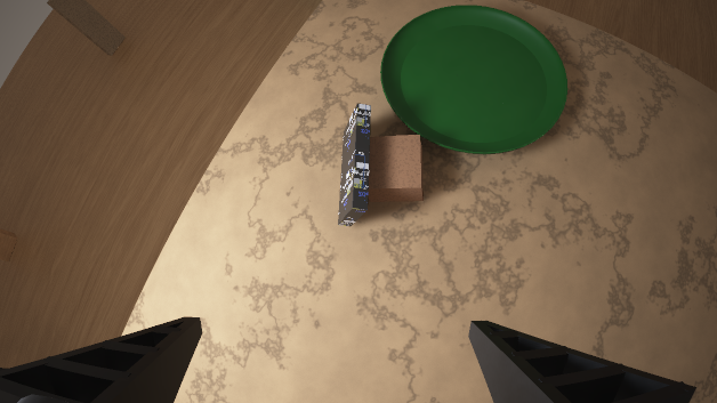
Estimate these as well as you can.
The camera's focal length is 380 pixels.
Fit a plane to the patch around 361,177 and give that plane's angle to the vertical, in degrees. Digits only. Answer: 63
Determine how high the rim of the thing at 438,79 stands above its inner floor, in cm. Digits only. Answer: 2
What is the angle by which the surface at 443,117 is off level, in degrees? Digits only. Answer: 0
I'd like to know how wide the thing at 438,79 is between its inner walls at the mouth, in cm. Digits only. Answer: 26
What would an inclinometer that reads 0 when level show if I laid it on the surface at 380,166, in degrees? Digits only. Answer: 0
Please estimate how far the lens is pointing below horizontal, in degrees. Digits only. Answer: 68
